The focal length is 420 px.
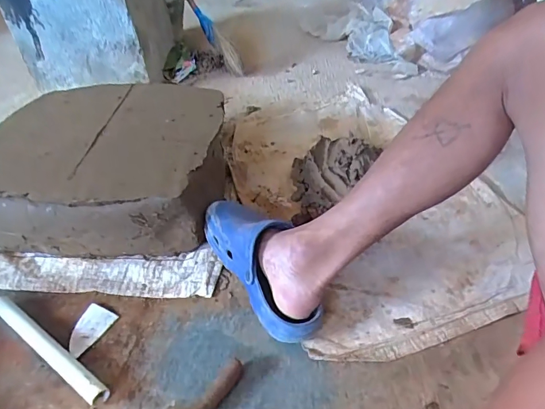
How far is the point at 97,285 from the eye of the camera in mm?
679

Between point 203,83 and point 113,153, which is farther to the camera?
point 203,83

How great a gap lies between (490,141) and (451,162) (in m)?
0.049

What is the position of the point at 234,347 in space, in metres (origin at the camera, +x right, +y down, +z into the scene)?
(-0.052, 0.197, 0.582)

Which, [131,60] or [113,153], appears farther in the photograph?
[131,60]

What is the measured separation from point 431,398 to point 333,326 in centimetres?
14.8

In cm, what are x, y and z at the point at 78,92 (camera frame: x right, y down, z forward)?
(-40.1, -23.3, 86.6)

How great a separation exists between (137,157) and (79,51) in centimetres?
67.7

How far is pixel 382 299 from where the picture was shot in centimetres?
62.0

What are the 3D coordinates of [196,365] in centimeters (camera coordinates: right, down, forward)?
(-10.3, 21.7, 56.6)

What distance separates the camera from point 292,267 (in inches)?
22.10

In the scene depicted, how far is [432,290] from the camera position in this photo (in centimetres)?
62.9

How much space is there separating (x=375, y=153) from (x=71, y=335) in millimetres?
570

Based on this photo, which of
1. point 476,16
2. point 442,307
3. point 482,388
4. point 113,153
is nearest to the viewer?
point 482,388

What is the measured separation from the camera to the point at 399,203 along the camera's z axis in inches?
20.59

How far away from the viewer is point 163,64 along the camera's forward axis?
1.334 meters

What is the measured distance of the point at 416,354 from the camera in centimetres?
56.0

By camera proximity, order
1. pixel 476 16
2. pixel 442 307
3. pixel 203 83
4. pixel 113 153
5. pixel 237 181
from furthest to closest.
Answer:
pixel 203 83, pixel 476 16, pixel 237 181, pixel 113 153, pixel 442 307

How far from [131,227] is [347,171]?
383mm

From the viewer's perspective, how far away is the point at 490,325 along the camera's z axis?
58.1 cm

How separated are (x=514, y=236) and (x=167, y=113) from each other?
63.1 centimetres

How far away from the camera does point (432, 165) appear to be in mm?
500
